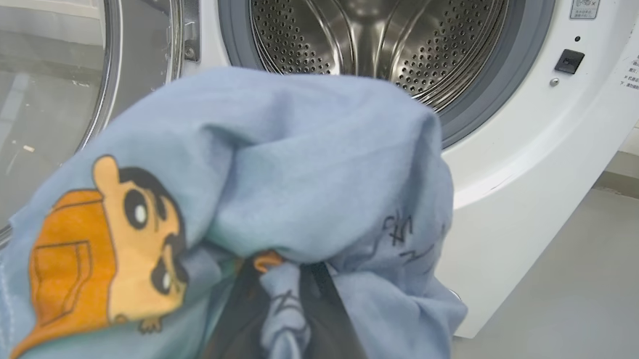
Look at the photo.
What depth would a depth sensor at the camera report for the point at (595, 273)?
835 millimetres.
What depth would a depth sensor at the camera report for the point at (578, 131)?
387 millimetres.
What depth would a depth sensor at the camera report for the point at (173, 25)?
336 millimetres.
